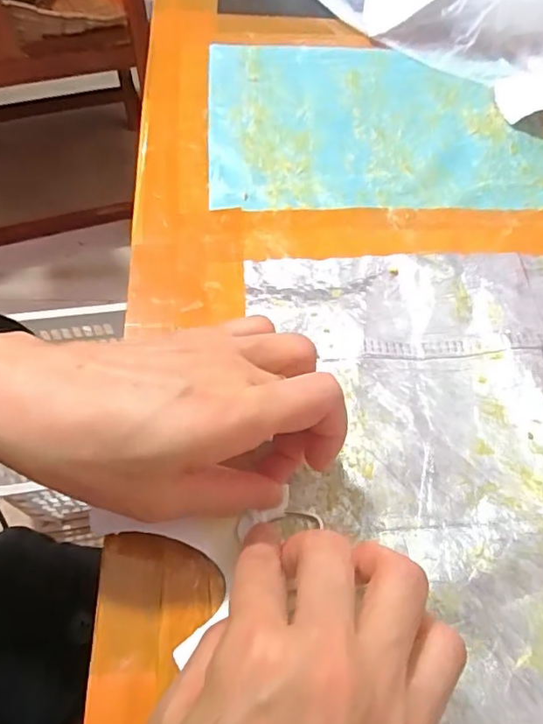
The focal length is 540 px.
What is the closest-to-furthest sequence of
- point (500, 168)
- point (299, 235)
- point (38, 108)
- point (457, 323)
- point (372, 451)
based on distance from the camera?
point (372, 451) < point (457, 323) < point (299, 235) < point (500, 168) < point (38, 108)

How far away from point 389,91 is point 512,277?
0.181 meters

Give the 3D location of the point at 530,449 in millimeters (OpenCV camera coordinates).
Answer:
(132, 45, 262)

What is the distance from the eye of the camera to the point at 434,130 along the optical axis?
0.395 m

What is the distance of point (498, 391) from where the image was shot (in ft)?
0.926

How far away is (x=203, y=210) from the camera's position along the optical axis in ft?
1.141

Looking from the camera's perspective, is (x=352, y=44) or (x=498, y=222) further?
(x=352, y=44)

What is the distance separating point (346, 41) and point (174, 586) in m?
0.421

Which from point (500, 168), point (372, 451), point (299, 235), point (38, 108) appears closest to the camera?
point (372, 451)

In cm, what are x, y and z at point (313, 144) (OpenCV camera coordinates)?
(3.1, -14.7, 38.7)

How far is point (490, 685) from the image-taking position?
0.207m

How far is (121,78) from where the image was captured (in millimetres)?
1371

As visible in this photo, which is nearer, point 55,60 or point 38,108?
point 55,60

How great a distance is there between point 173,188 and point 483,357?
0.720 ft

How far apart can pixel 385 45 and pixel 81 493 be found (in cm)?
41.3

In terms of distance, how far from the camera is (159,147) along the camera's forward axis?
0.376 meters

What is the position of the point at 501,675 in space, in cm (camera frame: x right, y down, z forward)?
(9.8, 13.3, 20.9)

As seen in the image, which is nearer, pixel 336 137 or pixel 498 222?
pixel 498 222

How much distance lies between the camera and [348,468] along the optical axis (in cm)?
25.7

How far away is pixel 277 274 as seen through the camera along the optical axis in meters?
0.321

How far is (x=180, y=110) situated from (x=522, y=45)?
27.3 cm

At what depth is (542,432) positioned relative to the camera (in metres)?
0.265

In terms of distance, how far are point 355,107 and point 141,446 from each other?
0.318 m
